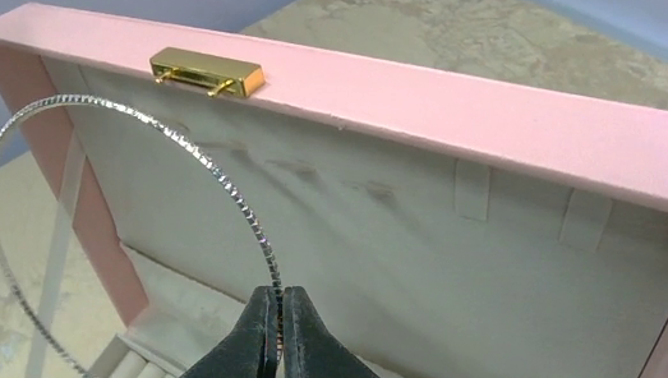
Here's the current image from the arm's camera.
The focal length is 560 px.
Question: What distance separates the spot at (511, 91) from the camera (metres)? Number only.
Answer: 0.120

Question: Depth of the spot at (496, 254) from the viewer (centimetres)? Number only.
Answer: 14.4

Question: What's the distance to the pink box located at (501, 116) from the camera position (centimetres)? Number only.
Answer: 11.3

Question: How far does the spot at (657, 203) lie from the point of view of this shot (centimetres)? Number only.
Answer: 9.3

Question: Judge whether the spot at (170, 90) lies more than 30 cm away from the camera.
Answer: No.

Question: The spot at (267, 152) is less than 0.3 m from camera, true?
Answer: Yes.

